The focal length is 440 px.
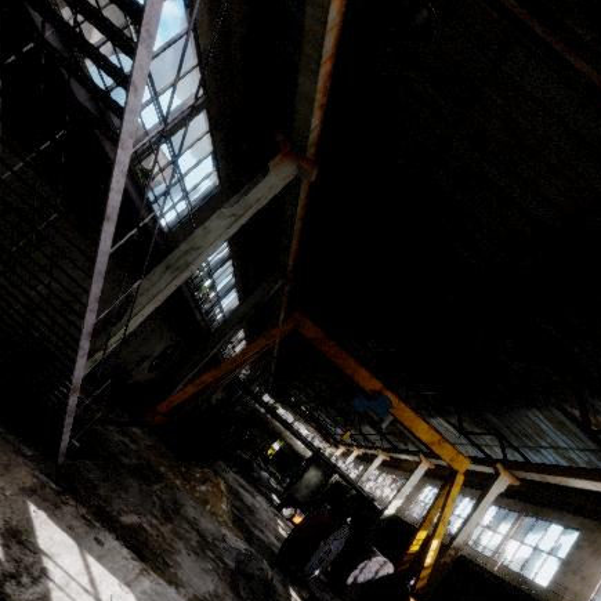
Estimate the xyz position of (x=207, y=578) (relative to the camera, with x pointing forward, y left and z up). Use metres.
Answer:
(7.24, 1.58, -4.80)

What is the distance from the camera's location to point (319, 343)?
17724 millimetres

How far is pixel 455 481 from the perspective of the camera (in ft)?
52.6

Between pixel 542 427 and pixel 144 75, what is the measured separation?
58.0ft

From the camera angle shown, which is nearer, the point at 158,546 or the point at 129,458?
the point at 158,546

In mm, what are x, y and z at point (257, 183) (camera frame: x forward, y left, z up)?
(10639, 922, 2618)

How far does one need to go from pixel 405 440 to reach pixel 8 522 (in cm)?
3097

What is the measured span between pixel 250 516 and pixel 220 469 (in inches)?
200

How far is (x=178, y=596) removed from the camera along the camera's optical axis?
589 centimetres

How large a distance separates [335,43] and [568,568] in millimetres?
17677

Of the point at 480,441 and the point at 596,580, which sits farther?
the point at 480,441

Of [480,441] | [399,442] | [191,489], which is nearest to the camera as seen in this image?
[191,489]

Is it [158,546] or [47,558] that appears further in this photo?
[158,546]

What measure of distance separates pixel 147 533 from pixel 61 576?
2.79m

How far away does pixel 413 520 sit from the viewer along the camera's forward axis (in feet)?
90.6

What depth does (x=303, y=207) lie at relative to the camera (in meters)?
13.7

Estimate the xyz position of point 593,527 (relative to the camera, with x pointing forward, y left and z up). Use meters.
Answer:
(14.71, -10.85, -8.37)

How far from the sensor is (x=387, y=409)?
1701 cm

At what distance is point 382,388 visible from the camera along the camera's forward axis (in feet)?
57.0

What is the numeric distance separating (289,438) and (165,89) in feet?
199

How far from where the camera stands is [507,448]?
65.1 feet

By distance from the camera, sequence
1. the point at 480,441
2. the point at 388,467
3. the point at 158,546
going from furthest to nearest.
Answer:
the point at 388,467 → the point at 480,441 → the point at 158,546

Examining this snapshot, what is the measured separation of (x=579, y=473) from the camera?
507 inches
